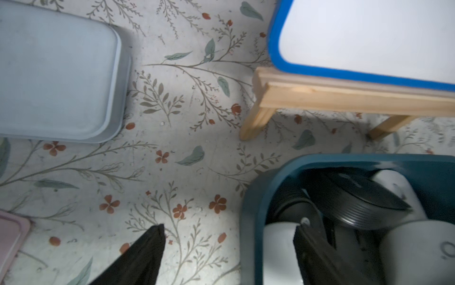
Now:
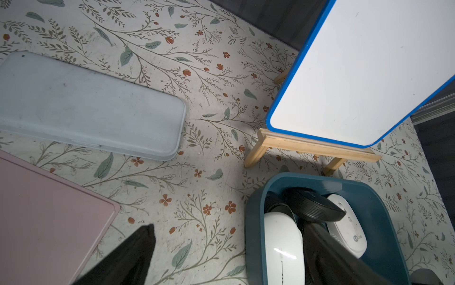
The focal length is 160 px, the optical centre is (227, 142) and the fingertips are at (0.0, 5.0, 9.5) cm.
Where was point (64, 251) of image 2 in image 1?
out of view
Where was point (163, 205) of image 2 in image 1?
[107, 213]
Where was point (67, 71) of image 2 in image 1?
out of view
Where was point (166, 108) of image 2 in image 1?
[76, 45]
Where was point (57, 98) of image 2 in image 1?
out of view
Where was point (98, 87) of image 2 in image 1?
out of view
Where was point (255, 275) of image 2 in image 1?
out of view
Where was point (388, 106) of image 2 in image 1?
out of view
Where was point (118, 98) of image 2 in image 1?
out of view
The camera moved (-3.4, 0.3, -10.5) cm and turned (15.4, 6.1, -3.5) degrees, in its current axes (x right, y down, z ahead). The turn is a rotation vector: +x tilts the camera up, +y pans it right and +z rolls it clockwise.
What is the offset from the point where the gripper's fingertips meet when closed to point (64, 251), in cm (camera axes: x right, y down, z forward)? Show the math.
Match in image 1: out of view, so can't triangulate
Depth ≈ 16.1 cm
Right of the camera ≈ -16.5 cm
Down from the camera ≈ 10.3 cm
From the fingertips = (right, down, depth) − fingertips = (-16.5, 10.3, 16.1) − (0.0, 5.0, 9.5) = (-16.5, 5.3, 6.6) cm
Is that point where the fingertips would close? no
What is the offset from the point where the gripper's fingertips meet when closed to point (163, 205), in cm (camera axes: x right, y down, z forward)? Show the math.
Match in image 1: (107, 213)
Lens distortion: small
With the camera's turn undone = (107, 213) rotated by (-15.4, -6.1, 3.5) degrees = (44, 274)
Parallax in x = 44 − 163 = -119 px
Pixels from centre = 44 − 227 = -183 px
Depth = (focal length × move right − pixels from centre × move ahead) ÷ parallax = (160 × (-3.4) − (-183) × (-10.5)) ÷ (-119) = (-544 − 1921.5) ÷ (-119) = -2465.5 ÷ (-119) = 20.7 cm
Right of the camera ≈ -8.2 cm
Down from the camera ≈ 7.7 cm
From the fingertips = (right, down, depth) − fingertips = (-8.2, 7.7, 20.7) − (0.0, 5.0, 9.5) = (-8.2, 2.7, 11.2) cm
Is that point where the fingertips would close? no
